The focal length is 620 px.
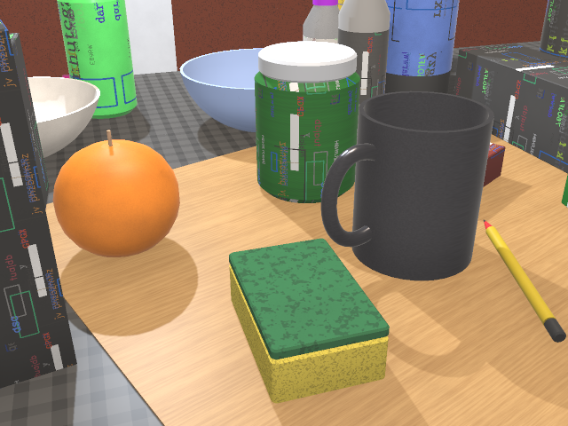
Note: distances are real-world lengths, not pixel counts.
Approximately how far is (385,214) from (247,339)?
0.12 m

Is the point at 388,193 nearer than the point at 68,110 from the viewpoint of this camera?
Yes

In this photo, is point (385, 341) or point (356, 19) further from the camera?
point (356, 19)

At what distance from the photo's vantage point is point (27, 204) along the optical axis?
282mm

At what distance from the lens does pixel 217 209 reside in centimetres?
48.9

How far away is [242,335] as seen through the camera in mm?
349

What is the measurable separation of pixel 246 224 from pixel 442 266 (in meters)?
0.15

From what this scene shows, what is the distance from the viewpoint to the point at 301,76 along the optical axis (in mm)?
447

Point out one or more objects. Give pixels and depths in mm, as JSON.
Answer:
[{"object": "sponge", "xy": [306, 319], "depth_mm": 306}, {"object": "pen", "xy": [526, 285], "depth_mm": 380}, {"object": "jar", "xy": [304, 117], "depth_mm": 458}, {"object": "mug", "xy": [413, 184], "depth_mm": 368}]

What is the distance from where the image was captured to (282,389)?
11.69 inches

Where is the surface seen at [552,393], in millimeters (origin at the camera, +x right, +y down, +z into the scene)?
(134, 90, 308)

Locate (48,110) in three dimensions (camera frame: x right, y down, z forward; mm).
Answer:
(-250, -109, 654)

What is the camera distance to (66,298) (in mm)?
382

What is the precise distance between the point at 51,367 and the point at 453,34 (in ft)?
1.82

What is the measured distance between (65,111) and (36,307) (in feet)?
1.28

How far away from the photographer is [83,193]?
0.38 metres

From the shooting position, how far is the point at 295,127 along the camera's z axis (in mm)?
463
